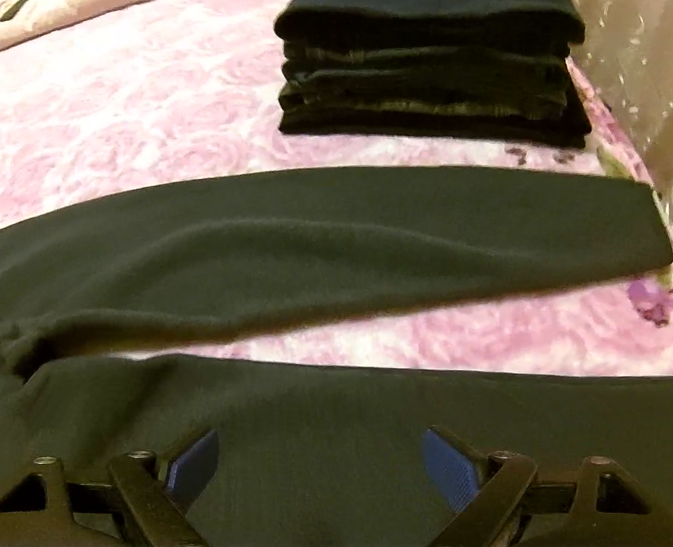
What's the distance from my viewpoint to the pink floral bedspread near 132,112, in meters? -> 0.536
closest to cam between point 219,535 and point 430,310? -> point 219,535
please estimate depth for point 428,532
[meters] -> 0.236
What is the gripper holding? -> Nothing is visibly held between its open jaws.
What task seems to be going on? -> Folding and stacking clothes
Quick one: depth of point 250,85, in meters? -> 0.538
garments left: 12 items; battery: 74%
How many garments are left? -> 12 items
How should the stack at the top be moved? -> Support it from underneath, keeping it level
